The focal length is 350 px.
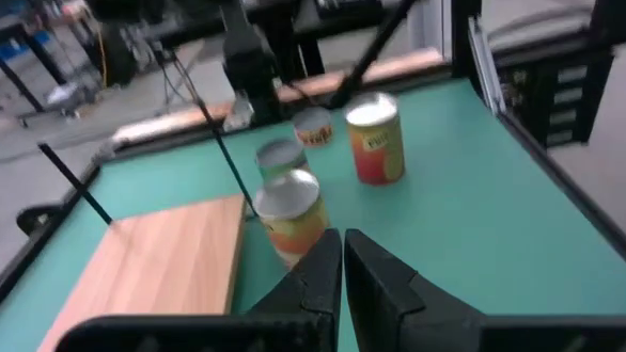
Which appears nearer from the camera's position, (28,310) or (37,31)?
(28,310)

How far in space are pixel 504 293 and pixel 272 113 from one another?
1.542 ft

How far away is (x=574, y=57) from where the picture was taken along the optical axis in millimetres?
575

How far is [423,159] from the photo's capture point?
0.471 meters

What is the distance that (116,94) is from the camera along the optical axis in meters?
3.880

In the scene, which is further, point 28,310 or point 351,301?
point 28,310

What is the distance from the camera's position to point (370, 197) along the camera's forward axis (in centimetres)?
44.0

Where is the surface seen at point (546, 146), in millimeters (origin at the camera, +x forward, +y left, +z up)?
(670, -453, 57)

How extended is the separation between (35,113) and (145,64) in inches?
52.64

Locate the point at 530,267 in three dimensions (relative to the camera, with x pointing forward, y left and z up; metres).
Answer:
(0.314, -0.199, -0.084)

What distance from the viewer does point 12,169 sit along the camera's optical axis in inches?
118.90

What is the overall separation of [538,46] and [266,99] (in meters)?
0.486

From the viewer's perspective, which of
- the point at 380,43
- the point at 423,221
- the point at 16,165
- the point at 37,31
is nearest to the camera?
the point at 423,221

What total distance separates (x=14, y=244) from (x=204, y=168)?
2.333m

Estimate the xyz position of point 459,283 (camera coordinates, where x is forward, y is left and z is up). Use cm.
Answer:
(32.1, -13.7, -10.1)

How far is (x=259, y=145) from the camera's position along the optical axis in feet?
1.981

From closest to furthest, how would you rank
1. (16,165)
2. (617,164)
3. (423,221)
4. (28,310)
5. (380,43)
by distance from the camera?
(423,221) → (28,310) → (380,43) → (617,164) → (16,165)

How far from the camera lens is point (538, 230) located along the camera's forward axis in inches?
13.49

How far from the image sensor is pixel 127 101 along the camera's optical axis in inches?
141.85

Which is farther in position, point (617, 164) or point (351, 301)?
point (617, 164)

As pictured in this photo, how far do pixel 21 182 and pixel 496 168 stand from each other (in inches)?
137.96

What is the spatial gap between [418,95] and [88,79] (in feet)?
15.197

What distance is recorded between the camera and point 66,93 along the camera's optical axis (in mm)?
3813
